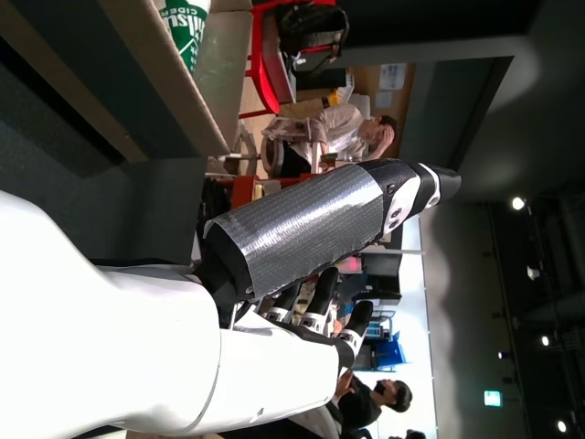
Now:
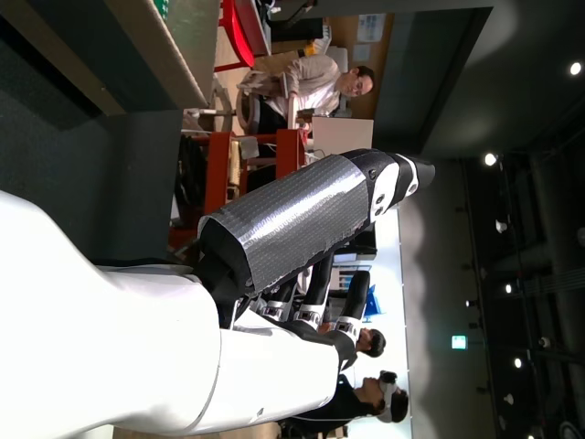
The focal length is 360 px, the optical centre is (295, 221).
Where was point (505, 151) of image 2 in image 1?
[533, 195]
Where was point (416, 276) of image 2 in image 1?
[443, 323]
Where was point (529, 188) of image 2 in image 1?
[561, 234]
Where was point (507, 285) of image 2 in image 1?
[544, 337]
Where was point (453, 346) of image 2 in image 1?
[486, 402]
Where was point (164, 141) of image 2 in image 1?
[187, 186]
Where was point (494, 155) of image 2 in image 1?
[522, 200]
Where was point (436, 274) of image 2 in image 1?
[464, 323]
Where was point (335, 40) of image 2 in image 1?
[357, 88]
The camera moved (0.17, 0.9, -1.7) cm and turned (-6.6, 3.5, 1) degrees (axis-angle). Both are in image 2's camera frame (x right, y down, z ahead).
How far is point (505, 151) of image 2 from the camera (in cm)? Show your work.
In image 1: (533, 195)
Lens distortion: small
Corrected for the turn = (533, 195) rotated by (6.6, -3.5, -1) degrees = (505, 151)
Shift in x = 505 - 505 = 0 px, too small to triangulate
Estimated depth ≈ 505.2 cm
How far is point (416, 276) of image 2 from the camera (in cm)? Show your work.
In image 1: (443, 323)
Lens distortion: small
Corrected for the turn = (443, 323) rotated by (6.6, -3.5, -1) degrees = (416, 275)
Shift in y = 275 - 276 = -1 px, too small to triangulate
Estimated depth ≈ 510.8 cm
